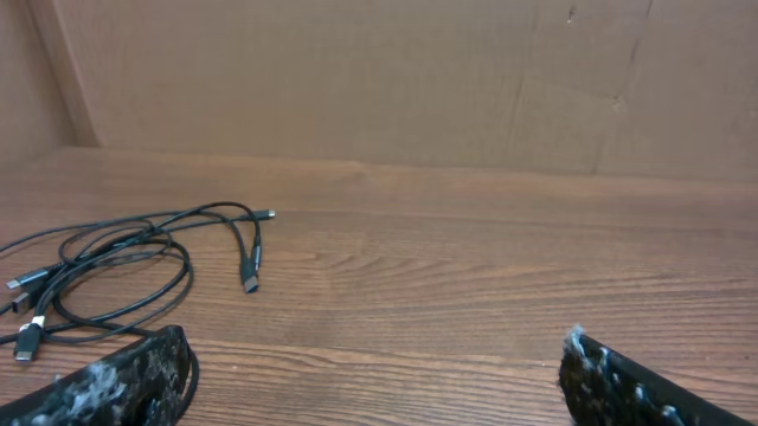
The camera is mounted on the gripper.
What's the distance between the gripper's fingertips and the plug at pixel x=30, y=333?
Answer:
327mm.
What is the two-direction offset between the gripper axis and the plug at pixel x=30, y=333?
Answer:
Left 261mm / down 133mm.
